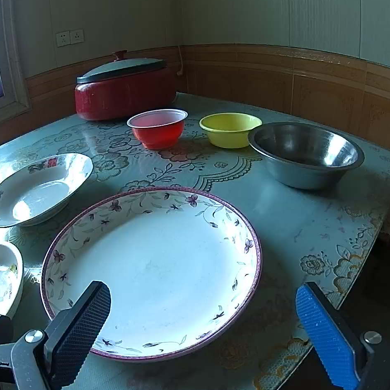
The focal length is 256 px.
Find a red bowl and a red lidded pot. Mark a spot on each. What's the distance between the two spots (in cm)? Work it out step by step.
Red bowl: at (159, 128), depth ≈ 42.4 cm
Red lidded pot: at (125, 87), depth ≈ 60.4 cm
Difference across the image ≈ 22.6 cm
Depth difference = 60.4 − 42.4 = 18.0 cm
Straight-line distance = √(difference across the image² + depth difference²) = √(22.6² + 18.0²) = 28.9 cm
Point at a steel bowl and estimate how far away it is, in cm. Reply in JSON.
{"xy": [306, 154], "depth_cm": 40.1}
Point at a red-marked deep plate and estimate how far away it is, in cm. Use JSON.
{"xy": [38, 189], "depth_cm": 36.4}
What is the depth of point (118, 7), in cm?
114.3
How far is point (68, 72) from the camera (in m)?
1.17
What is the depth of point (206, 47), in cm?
147.0
